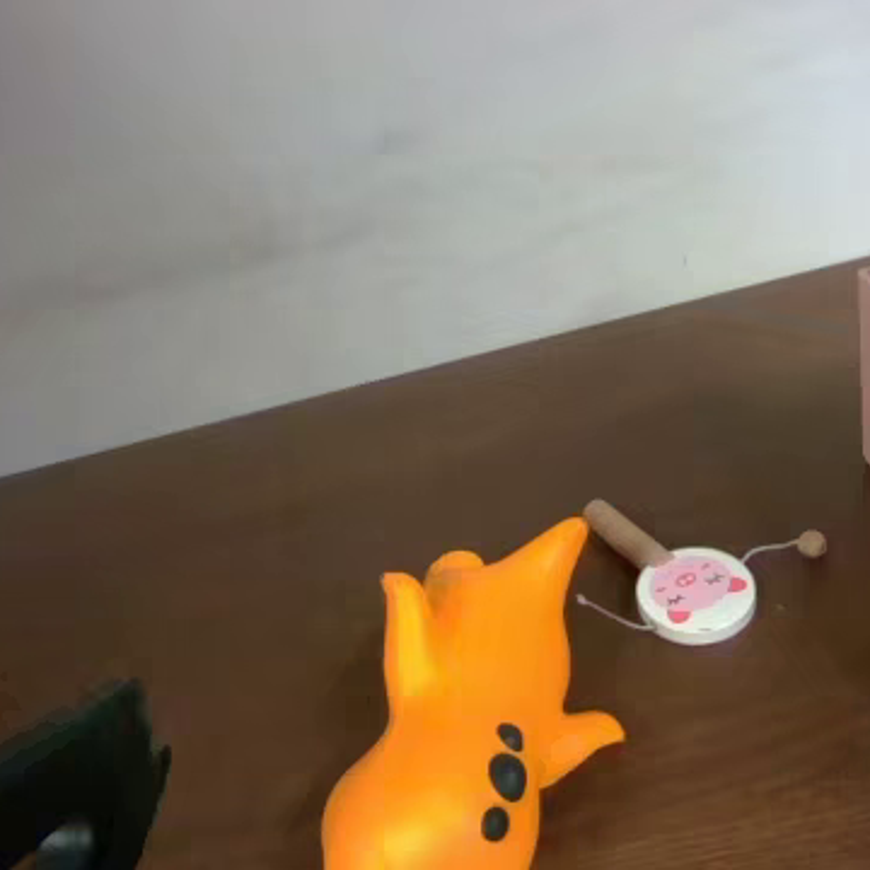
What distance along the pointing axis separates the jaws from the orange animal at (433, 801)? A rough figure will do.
3 inches in the pointing direction.
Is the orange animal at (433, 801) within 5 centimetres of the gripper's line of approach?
No.
